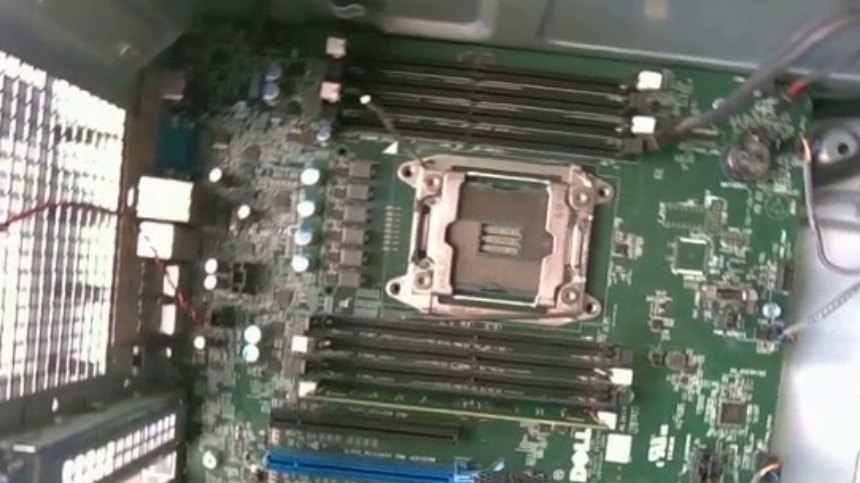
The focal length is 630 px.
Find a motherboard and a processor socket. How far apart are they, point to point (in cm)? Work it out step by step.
Motherboard: pixel (461, 277), depth ≈ 30.6 cm
Processor socket: pixel (499, 231), depth ≈ 30.6 cm
Difference across the image ≈ 2.9 cm
Depth difference = 30.6 − 30.6 = 0.0 cm
Total distance = √(difference across the image² + depth difference²) = √(2.9² + 0.0²) = 2.9 cm
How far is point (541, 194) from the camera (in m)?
0.30
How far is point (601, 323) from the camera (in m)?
0.31
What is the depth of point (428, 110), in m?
0.30
